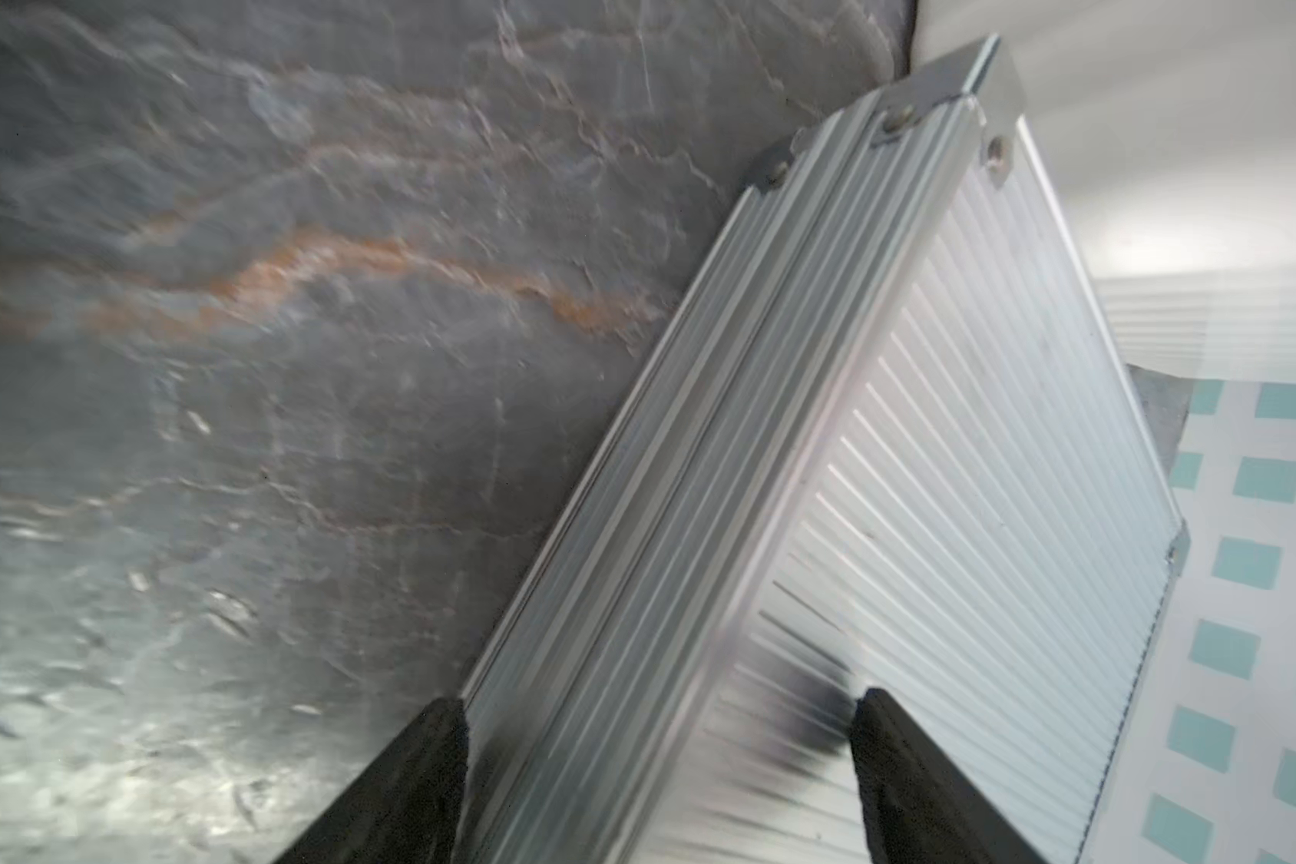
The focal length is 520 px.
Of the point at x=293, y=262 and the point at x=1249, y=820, the point at x=293, y=262 is lower.
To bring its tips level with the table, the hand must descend 1.7in.
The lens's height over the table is 4.7in.
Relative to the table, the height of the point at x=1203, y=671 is 1.0in.
